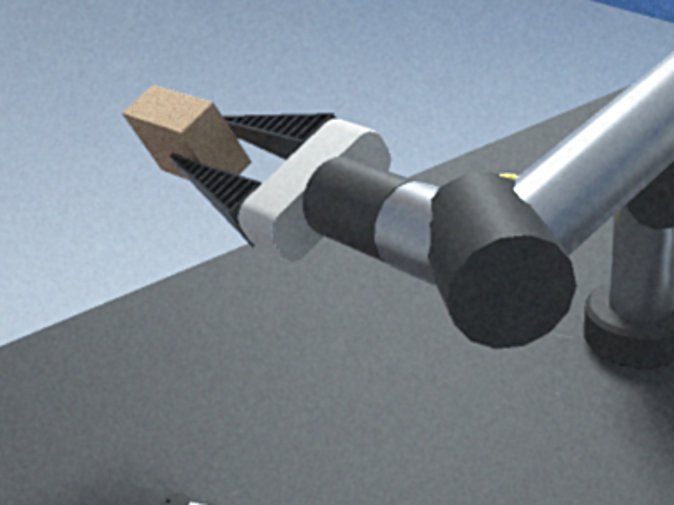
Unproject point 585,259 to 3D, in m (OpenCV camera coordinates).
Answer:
(0.228, 0.006, 1.220)

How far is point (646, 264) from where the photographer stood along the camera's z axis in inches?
40.81

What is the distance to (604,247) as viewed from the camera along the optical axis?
1.24 metres

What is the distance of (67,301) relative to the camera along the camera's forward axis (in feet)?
9.23

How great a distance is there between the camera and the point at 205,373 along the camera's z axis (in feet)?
3.55

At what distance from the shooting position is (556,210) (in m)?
0.72

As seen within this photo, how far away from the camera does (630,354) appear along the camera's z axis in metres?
1.06

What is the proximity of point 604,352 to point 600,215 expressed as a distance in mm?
352

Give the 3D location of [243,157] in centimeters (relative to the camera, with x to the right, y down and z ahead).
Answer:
(-6.7, -6.8, 94.6)

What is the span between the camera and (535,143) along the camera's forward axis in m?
1.44

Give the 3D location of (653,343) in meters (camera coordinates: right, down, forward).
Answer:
(0.250, 0.072, 1.050)

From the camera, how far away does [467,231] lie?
0.69 meters

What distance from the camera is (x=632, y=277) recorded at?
1.05 meters
